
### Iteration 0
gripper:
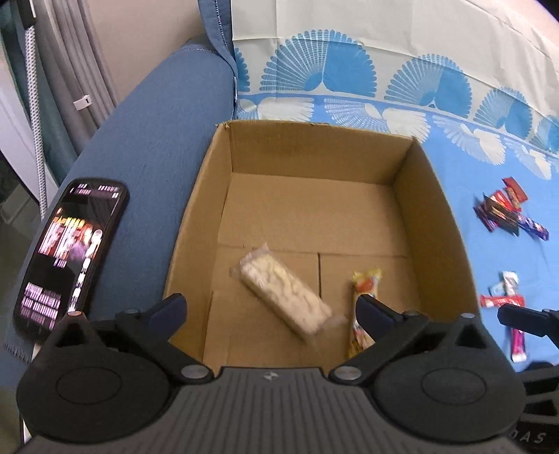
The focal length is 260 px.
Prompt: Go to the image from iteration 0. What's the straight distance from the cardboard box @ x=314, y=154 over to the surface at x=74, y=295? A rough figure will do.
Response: approx. 34 centimetres

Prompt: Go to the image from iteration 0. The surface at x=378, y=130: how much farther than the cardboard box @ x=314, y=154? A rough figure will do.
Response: approx. 16 centimetres


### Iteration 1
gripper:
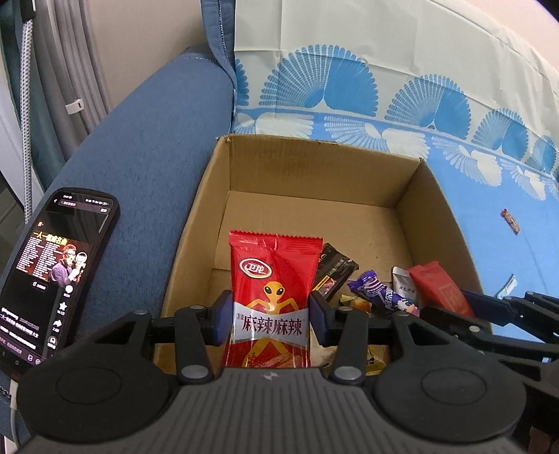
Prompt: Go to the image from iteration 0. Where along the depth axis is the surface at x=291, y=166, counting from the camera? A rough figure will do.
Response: approx. 39 centimetres

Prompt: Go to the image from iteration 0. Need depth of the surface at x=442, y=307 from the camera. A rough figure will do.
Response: approx. 24 centimetres


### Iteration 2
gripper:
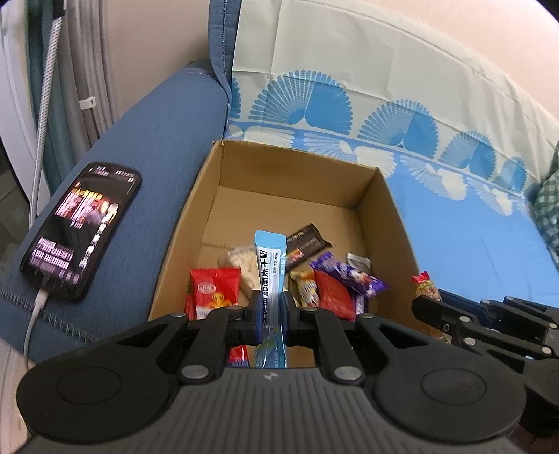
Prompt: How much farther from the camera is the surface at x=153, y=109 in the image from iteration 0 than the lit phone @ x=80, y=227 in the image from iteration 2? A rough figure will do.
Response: 12 centimetres

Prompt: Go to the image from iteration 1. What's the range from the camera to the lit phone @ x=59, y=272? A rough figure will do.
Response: approx. 14 centimetres

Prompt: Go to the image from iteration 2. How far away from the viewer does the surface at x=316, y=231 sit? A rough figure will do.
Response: approx. 42 centimetres

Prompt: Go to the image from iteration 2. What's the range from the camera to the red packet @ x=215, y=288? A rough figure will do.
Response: approx. 32 centimetres

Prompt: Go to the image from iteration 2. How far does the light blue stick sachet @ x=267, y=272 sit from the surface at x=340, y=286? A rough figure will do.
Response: approx. 22 centimetres

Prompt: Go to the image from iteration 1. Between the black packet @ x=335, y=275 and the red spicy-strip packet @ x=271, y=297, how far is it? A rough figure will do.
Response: approx. 16 centimetres

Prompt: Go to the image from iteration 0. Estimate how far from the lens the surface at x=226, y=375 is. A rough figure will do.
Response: approx. 6 centimetres

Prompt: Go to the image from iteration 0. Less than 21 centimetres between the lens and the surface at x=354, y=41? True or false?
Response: false

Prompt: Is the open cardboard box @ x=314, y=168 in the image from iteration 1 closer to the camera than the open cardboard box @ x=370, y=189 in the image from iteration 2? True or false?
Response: true

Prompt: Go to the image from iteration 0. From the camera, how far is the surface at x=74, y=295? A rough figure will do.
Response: approx. 15 centimetres

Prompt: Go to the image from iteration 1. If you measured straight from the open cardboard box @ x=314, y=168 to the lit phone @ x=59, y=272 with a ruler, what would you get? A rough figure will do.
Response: approx. 32 centimetres

